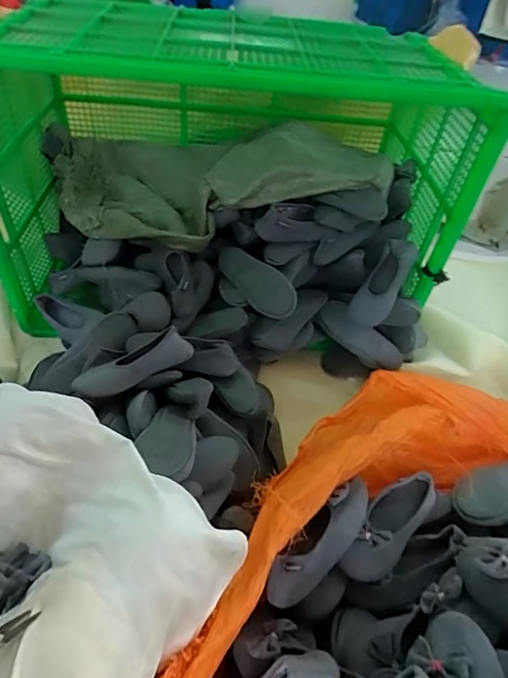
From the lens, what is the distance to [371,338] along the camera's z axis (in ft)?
3.501

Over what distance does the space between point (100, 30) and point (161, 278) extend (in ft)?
1.908

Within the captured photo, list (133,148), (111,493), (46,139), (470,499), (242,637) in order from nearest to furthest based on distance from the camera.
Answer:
(111,493) → (242,637) → (470,499) → (46,139) → (133,148)

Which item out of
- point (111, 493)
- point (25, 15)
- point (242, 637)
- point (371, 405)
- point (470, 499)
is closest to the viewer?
point (111, 493)

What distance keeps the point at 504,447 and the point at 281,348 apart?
0.502 meters

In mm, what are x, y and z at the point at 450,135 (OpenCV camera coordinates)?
(500, -520, 1131)

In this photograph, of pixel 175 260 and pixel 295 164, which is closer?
pixel 295 164

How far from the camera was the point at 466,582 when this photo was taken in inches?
24.29

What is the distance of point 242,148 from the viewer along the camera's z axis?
3.571ft

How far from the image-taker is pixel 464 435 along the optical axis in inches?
35.44

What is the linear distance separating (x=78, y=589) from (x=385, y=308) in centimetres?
81.2

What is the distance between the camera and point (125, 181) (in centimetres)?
122.9

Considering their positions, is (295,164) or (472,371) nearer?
(295,164)

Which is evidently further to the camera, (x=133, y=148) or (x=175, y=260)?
(x=133, y=148)

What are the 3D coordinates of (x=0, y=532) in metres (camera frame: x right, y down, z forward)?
(-0.268, 0.205, 0.467)

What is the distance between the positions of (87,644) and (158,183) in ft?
3.758

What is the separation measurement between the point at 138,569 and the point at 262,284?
707 mm

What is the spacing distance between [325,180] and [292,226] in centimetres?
12.5

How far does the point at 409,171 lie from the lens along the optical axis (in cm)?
108.2

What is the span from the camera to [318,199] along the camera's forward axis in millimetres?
1021

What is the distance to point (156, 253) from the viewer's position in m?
1.163

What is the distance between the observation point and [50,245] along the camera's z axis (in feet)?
4.092

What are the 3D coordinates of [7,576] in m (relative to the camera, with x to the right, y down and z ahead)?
(-0.245, 0.236, 0.440)
